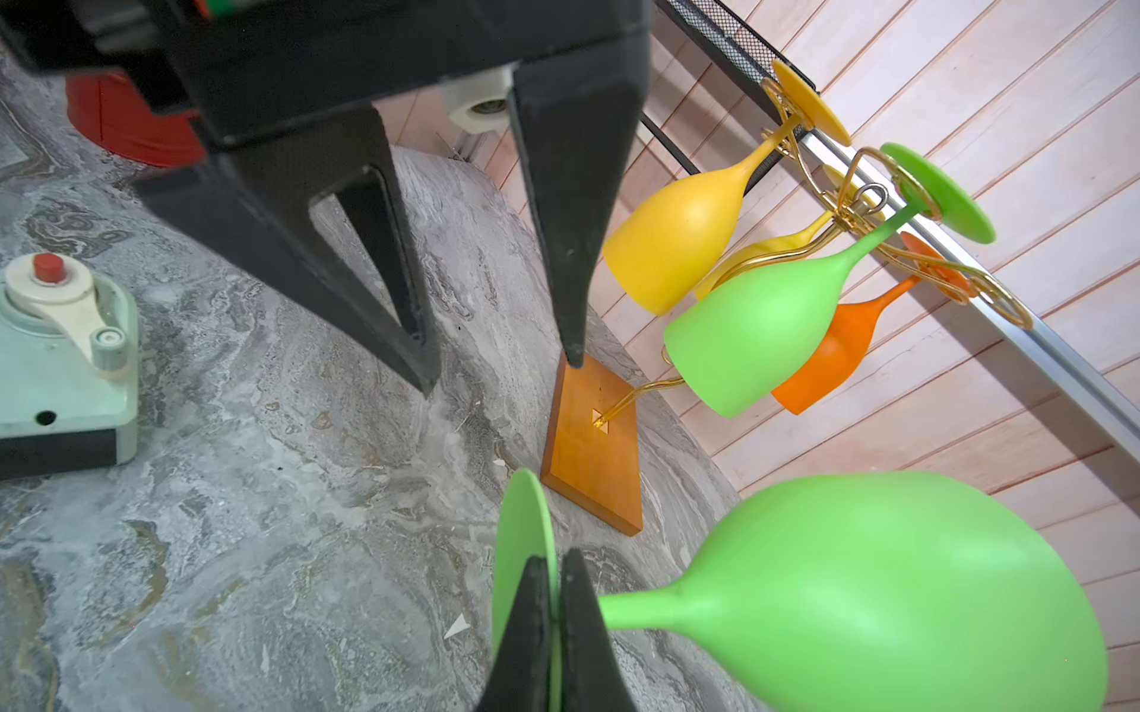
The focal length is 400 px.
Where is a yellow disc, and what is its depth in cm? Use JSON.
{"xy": [801, 95], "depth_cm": 25.6}
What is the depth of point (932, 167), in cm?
20.4
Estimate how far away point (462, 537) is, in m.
0.315
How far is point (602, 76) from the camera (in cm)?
6.7
